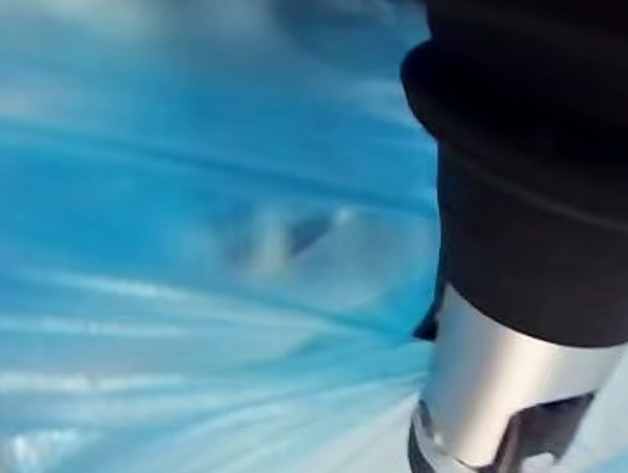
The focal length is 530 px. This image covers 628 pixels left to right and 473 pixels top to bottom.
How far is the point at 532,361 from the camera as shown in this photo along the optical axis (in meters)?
0.18

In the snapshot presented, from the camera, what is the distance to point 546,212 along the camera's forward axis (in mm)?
95

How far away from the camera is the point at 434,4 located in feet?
0.31

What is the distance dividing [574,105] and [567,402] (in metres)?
0.17

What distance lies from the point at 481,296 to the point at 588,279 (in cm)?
3.0

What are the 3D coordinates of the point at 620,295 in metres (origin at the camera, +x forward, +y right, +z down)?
(0.103, 0.064, 0.013)

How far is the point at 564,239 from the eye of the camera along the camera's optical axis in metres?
0.10

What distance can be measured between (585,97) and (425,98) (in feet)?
0.11

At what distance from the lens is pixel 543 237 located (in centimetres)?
10.0

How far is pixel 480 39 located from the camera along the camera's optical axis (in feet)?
0.29

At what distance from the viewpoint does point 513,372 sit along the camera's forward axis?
0.633 ft

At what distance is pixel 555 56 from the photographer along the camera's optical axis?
0.258ft

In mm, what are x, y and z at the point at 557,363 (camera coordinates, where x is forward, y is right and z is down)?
(184, 88, 46)

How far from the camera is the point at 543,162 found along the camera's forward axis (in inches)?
3.47

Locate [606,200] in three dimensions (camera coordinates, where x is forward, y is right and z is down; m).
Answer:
(0.085, 0.051, -0.006)
